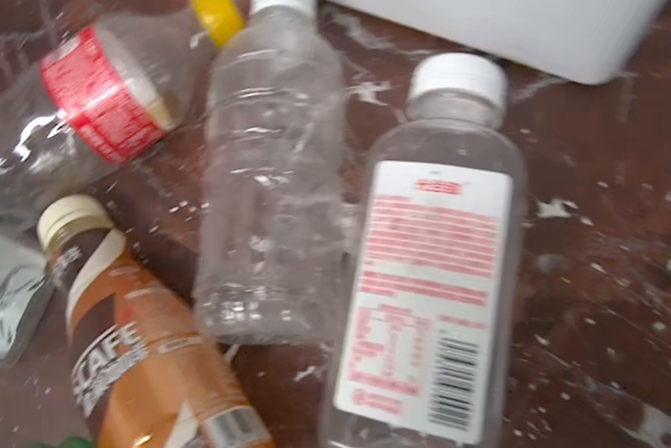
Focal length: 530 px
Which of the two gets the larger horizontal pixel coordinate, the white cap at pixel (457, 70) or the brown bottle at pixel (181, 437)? The white cap.
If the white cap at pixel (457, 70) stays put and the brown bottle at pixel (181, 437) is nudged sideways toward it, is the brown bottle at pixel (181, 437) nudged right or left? Right.
